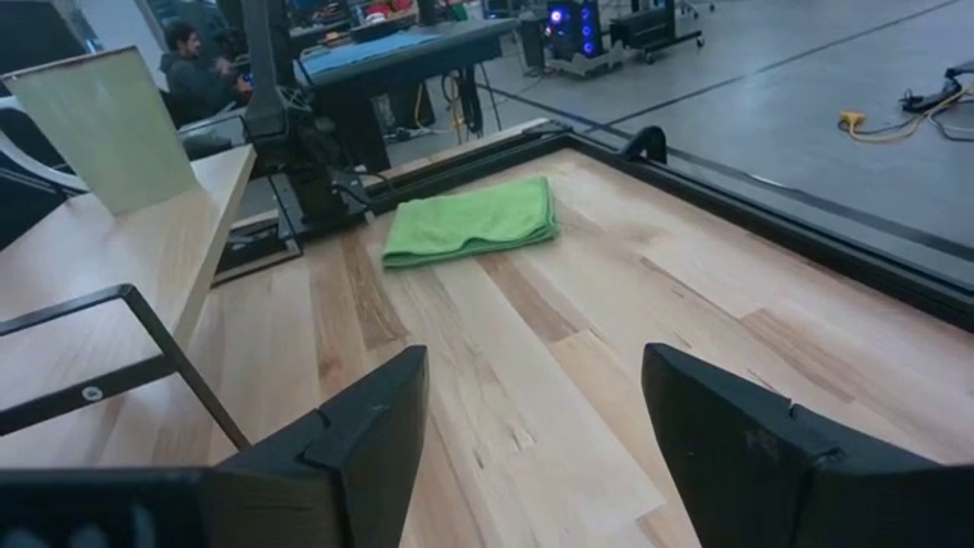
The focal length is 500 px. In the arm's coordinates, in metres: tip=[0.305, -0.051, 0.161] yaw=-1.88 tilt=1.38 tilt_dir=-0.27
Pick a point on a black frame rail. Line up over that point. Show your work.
Black frame rail: at (66, 401)
Going straight down, the gripper lands: below the picture
Gap right in the picture ≈ -0.205 m
Gap up in the picture ≈ 0.067 m
Picture right, in the arm's axes = (cos(yaw), sin(yaw)) = (cos(-1.88), sin(-1.88)) = (-0.304, -0.953)
Picture up, in the arm's axes = (-sin(yaw), cos(yaw)) = (0.953, -0.304)
Move = gap right · picture right + gap up · picture up = -0.205 · (-0.304, -0.953) + 0.067 · (0.953, -0.304) = (0.126, 0.175) m
New position = tip + move = (0.305, -0.051) + (0.126, 0.175) = (0.431, 0.124) m
Distance to move = √(0.126² + 0.175²) = 0.216 m
Lined up before moving (within 0.02 m)? 0.216 ≥ 0.02, so no
